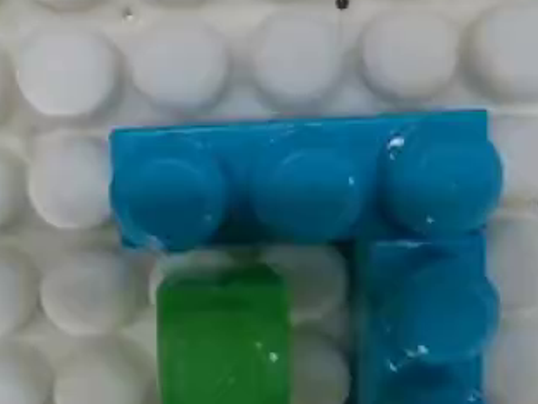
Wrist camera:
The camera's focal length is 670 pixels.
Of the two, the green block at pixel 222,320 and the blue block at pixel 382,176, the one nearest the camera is the green block.
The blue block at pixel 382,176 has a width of 1.2 inches.
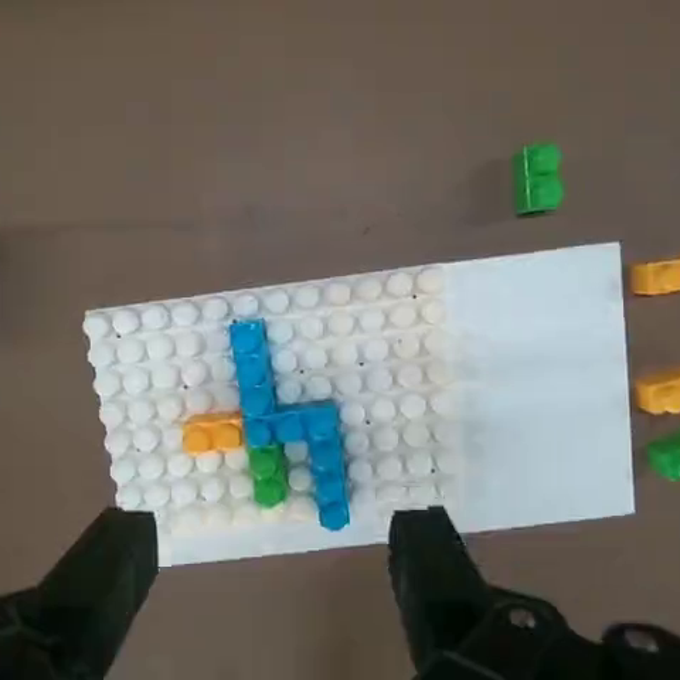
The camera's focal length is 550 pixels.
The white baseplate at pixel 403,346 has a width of 11.5 inches.
